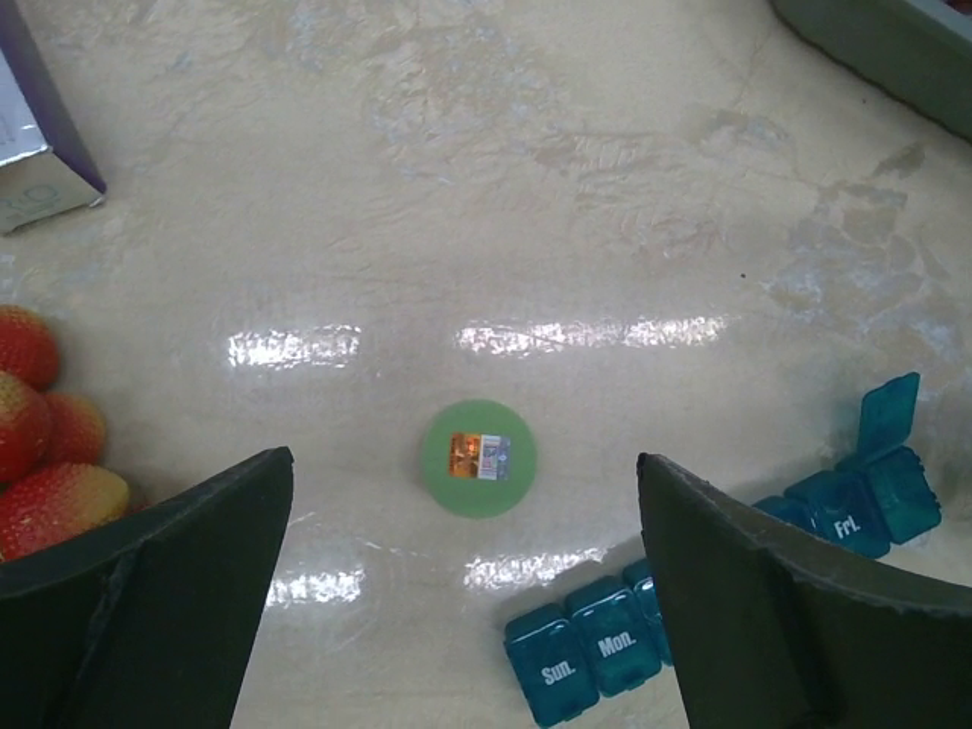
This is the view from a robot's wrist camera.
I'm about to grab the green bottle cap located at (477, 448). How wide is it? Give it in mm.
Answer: 47
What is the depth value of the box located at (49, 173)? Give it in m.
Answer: 0.222
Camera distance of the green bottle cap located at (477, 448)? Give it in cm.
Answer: 24.4
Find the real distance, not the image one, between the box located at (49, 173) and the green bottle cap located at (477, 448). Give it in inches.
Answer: 7.7
